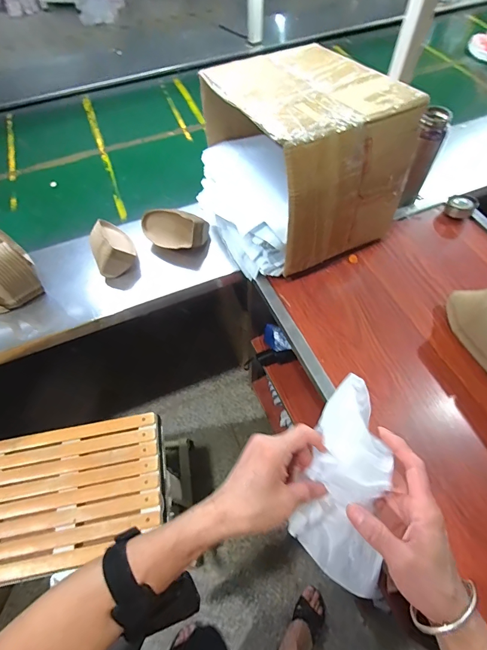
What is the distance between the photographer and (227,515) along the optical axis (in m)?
0.320

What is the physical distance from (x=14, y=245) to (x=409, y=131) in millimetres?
855

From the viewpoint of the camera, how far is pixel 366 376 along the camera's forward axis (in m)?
0.660

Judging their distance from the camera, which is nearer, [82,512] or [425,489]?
[425,489]

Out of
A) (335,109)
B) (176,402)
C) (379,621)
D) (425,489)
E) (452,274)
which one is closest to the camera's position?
(425,489)

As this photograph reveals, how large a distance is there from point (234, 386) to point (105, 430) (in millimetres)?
675

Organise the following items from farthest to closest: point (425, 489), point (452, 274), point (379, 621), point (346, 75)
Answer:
point (379, 621), point (452, 274), point (346, 75), point (425, 489)

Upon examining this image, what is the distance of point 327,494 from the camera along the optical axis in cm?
36.9

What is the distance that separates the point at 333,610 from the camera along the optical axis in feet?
3.590

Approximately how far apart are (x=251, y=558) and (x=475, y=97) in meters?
1.906

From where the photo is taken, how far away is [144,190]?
1049 millimetres

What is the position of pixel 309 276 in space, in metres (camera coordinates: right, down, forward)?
(0.147, -0.107, 0.786)

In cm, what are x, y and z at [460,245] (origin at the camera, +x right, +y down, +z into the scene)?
(49.8, -18.3, 80.9)

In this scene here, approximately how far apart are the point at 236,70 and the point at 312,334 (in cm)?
57.0

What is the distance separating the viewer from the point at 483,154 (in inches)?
50.98

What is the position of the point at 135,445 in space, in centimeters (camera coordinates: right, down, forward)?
(-24.0, 26.8, 78.6)

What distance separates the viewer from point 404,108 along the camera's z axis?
23.20 inches

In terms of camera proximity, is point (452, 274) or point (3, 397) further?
point (3, 397)

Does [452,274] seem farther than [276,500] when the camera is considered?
Yes

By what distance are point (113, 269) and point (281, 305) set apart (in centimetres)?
38.4

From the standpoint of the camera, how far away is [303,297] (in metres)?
0.760

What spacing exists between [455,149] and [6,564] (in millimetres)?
1711

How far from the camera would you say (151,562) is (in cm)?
30.6
